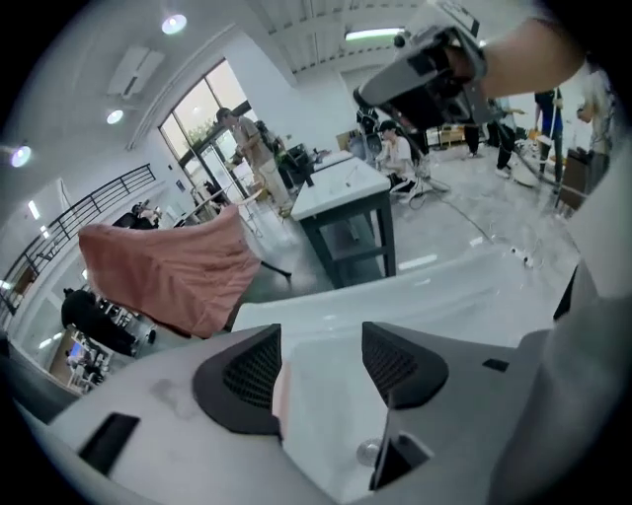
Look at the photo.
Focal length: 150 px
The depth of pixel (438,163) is 231 cm.
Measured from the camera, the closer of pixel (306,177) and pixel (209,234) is pixel (209,234).
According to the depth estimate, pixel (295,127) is 326 cm from the camera.
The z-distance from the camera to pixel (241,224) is 78 cm.
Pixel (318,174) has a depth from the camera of 106 cm.
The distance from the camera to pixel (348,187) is 61 cm.
